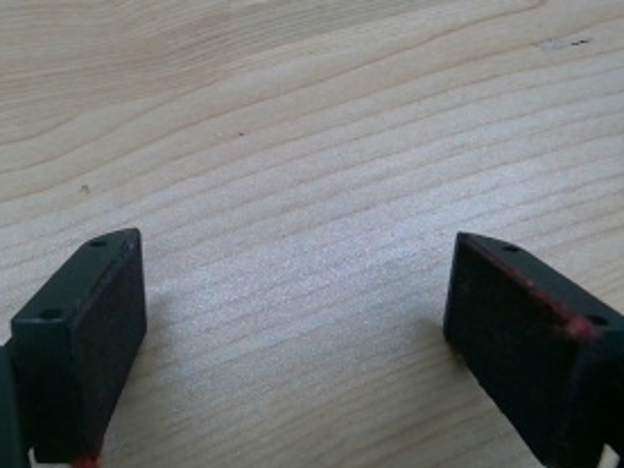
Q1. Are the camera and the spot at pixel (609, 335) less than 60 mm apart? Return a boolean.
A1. False

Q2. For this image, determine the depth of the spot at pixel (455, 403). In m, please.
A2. 0.145 m.

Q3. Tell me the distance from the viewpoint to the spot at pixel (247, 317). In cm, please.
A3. 14.3 cm.

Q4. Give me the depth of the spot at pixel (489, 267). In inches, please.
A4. 3.9 in.

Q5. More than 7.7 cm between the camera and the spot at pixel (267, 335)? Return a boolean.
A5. True

